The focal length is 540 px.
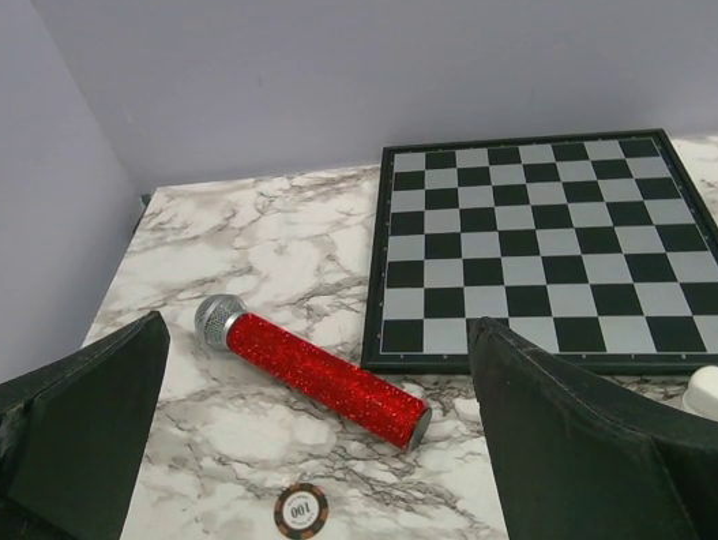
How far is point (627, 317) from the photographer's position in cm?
44.0

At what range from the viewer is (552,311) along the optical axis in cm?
45.4

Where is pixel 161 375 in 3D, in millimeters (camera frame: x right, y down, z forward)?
(-54, 29, 144)

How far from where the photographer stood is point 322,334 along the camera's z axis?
0.496 metres

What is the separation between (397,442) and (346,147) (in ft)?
1.281

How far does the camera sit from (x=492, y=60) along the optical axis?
1.900 feet

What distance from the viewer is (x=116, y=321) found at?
54.6 cm

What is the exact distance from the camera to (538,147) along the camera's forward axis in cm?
61.1

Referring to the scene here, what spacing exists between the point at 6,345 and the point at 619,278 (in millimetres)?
554

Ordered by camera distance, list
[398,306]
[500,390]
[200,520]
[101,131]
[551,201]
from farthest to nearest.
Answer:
[101,131] > [551,201] > [398,306] > [200,520] > [500,390]

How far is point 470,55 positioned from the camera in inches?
22.64

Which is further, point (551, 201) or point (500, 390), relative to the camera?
point (551, 201)

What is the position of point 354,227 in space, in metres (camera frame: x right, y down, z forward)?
(-0.005, -0.048, 0.594)

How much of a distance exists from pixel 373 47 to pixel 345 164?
155 millimetres

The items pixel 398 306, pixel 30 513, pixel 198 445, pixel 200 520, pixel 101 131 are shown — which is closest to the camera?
pixel 30 513

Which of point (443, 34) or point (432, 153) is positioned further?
point (432, 153)

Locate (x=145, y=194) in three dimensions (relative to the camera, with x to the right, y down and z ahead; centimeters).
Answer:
(-29.7, -10.5, 72.6)

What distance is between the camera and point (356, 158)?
0.673m

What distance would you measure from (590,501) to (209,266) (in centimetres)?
54.2

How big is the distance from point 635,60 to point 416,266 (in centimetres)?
33.1

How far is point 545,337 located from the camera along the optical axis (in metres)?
0.438

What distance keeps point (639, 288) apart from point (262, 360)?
325mm
